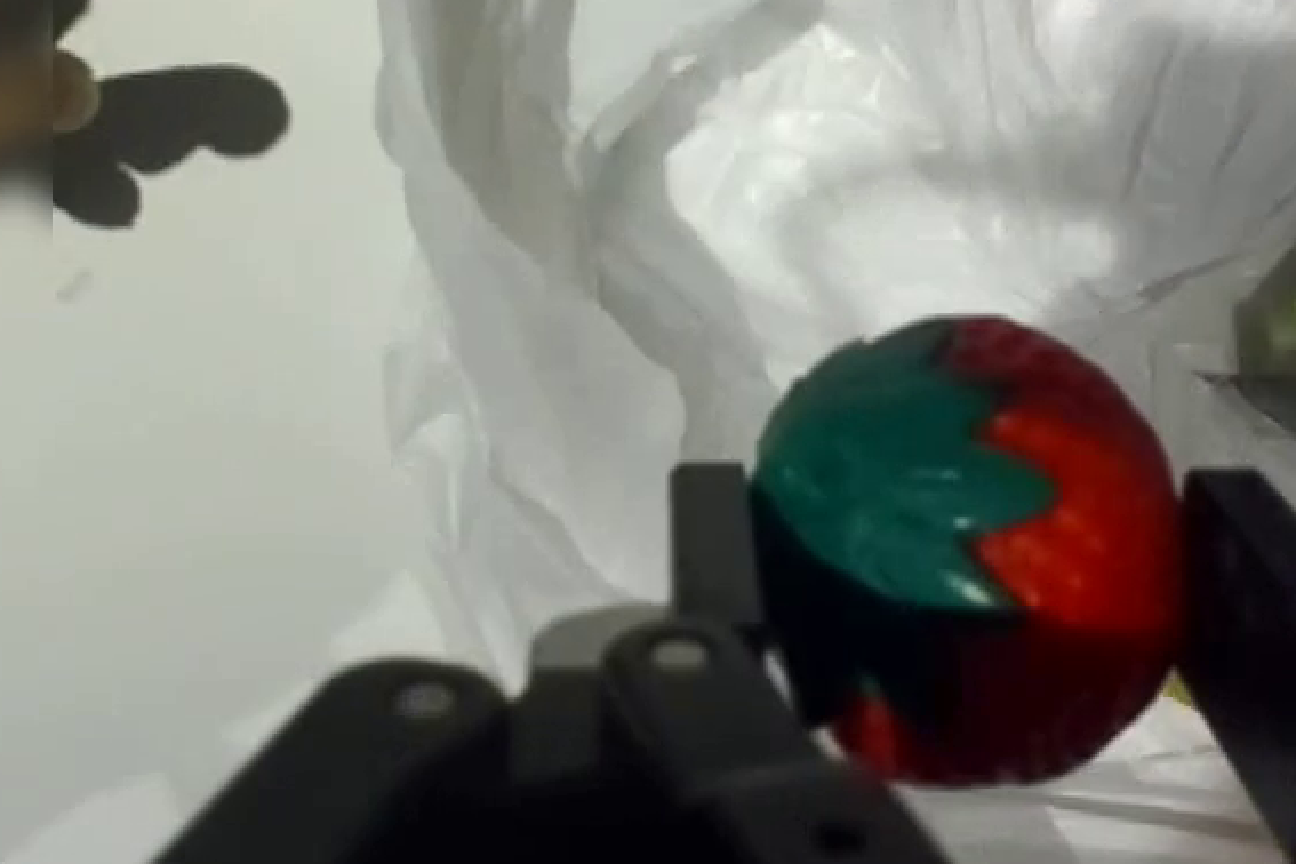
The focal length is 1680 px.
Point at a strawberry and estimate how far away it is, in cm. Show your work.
Location: (972, 547)
Edges: (951, 316), (985, 785)
Apparent size = √((985 - 951)² + (785 - 316)²) = 470 px
Physical size ≈ 4.5 cm
Distance from the camera = focal length × physical size / apparent size = 1680 × 4.5 / 470 = 16.1 cm
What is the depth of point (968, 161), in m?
0.31
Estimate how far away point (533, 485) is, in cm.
28.1
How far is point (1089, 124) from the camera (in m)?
0.31
